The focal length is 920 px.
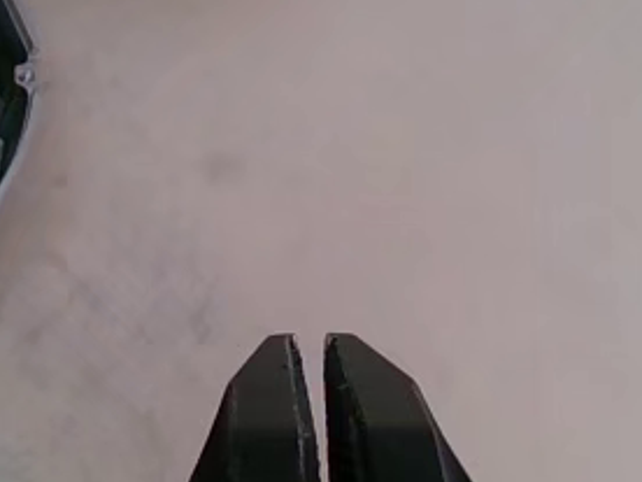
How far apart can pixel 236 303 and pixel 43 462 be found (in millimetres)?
47

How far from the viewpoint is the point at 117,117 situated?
0.573ft

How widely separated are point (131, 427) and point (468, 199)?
0.095 m

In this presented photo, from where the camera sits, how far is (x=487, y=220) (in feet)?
0.688

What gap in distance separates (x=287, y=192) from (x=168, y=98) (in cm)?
3.0

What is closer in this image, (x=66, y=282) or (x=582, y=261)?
(x=66, y=282)

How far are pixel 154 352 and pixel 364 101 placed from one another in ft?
0.261

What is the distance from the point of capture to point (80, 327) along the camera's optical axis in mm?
154

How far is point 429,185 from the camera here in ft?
0.678

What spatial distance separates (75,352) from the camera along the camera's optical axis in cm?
15.2

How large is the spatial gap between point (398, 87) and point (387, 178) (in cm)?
2.5

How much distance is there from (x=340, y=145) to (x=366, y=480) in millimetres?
130

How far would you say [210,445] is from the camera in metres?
0.081

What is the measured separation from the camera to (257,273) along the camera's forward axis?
0.579ft

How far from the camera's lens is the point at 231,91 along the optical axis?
0.191 meters

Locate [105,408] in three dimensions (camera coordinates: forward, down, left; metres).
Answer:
(0.151, 0.028, 0.036)

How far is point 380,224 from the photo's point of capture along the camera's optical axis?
0.643 feet

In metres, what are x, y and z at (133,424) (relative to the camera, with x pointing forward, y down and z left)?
(0.152, 0.031, 0.032)

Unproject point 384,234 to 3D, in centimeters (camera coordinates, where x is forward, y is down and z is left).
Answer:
(19.6, -0.1, -1.3)
